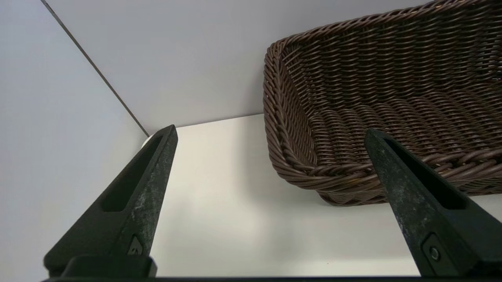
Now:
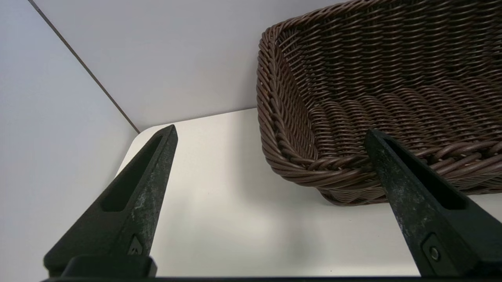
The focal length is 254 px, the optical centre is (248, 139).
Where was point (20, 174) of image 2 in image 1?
[47, 175]
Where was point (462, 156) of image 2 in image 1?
[437, 166]
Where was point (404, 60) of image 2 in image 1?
[397, 73]
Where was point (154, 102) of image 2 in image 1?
[164, 108]
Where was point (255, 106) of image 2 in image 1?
[261, 115]
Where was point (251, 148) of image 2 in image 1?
[255, 152]
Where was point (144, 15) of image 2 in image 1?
[158, 30]
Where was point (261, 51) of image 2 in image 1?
[266, 66]
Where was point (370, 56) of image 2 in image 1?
[365, 69]
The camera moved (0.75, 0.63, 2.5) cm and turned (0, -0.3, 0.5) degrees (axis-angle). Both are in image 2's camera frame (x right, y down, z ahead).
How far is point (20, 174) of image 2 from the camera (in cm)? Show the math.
Match in image 1: (47, 175)
Lens distortion: small
Corrected for the turn = (47, 175) rotated by (0, 0.3, -0.5) degrees = (49, 177)
Disparity in x = 49 − 20 = 29 px
Pixels from centre = 49 − 248 = -199 px
Depth = (focal length × move right − pixels from centre × move ahead) ÷ disparity = (254 × 0.75 − (-199) × 2.5) ÷ 29 = (190.5 − (-497.5)) ÷ 29 = 688 ÷ 29 = 23.7 cm
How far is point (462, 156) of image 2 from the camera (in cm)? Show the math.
Match in image 1: (437, 166)
Lens distortion: small
Corrected for the turn = (437, 166) rotated by (0, 0.3, -0.5) degrees = (439, 164)
Disparity in x = 439 − 462 = -23 px
Pixels from centre = 439 − 248 = 191 px
Depth = (focal length × move right − pixels from centre × move ahead) ÷ disparity = (254 × 0.75 − 191 × 2.5) ÷ (-23) = (190.5 − 477.5) ÷ (-23) = -287 ÷ (-23) = 12.5 cm
